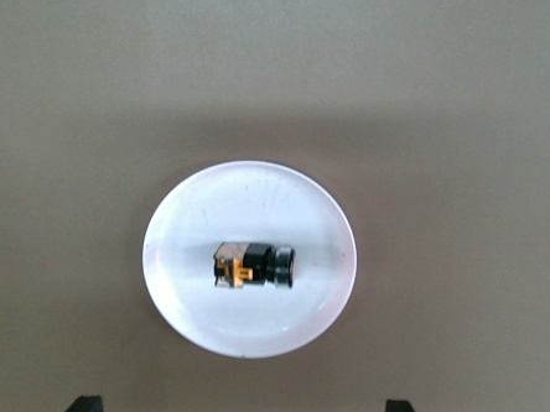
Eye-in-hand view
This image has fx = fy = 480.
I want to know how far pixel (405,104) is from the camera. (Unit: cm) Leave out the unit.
39.4

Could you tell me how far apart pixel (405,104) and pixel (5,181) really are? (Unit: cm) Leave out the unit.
34.3

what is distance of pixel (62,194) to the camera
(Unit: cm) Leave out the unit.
41.6

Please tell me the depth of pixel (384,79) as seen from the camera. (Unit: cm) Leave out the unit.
38.9

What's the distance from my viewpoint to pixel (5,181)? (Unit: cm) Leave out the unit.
41.2

